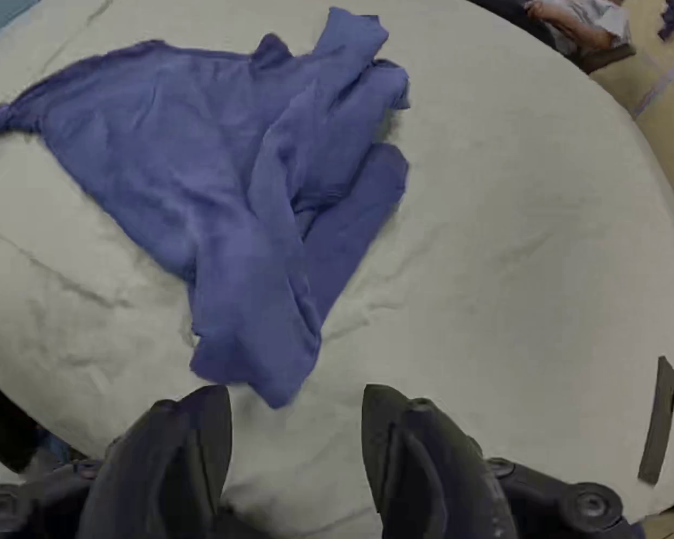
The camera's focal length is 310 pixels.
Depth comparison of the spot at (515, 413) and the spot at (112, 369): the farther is the spot at (515, 413).
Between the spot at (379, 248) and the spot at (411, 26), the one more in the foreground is the spot at (379, 248).
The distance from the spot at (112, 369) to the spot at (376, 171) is 0.228 metres.
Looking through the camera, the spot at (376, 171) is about 0.223 metres away.
